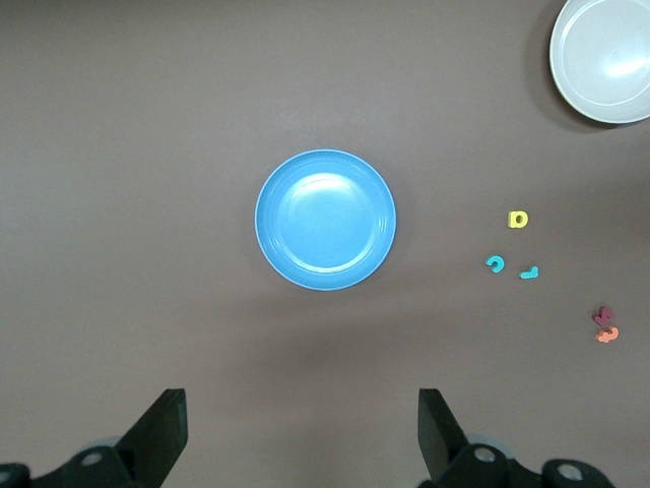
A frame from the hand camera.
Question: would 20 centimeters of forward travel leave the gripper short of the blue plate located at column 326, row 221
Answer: Yes.

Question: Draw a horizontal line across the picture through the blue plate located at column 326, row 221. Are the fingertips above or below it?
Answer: Below.

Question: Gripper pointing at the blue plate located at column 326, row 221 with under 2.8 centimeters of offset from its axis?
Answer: No.

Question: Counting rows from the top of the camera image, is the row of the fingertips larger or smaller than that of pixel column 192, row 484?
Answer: Smaller.

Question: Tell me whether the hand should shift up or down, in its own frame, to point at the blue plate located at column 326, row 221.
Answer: Up.

